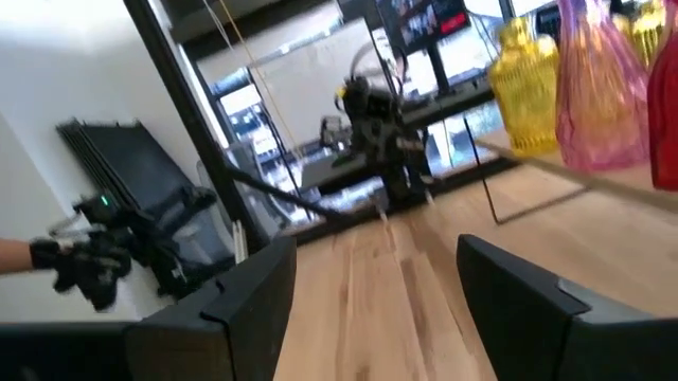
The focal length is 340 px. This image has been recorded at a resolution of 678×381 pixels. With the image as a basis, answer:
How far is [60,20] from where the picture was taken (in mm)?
3172

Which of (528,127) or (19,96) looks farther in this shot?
(19,96)

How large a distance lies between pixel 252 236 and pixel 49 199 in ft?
8.50

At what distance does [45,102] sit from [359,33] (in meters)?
2.74

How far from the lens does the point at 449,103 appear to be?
3.751ft

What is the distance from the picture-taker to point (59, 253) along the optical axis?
2.066 feet

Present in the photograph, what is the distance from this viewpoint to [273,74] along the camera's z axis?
11.278 feet

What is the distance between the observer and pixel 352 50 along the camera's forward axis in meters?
3.35

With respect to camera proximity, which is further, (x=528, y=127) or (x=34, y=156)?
(x=34, y=156)

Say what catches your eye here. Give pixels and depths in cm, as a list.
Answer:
- amber vase [527, 86]: 32.9 cm
- pink vase [599, 90]: 23.9 cm

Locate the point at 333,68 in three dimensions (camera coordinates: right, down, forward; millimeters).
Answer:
(-126, -1217, 3391)

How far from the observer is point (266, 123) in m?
3.57

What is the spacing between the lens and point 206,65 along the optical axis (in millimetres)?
3612

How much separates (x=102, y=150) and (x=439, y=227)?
3.17 m

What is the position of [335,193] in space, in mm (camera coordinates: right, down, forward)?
(-35, 6, 1156)

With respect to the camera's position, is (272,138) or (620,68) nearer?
(620,68)

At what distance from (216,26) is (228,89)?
0.69m

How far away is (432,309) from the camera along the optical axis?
41.2cm
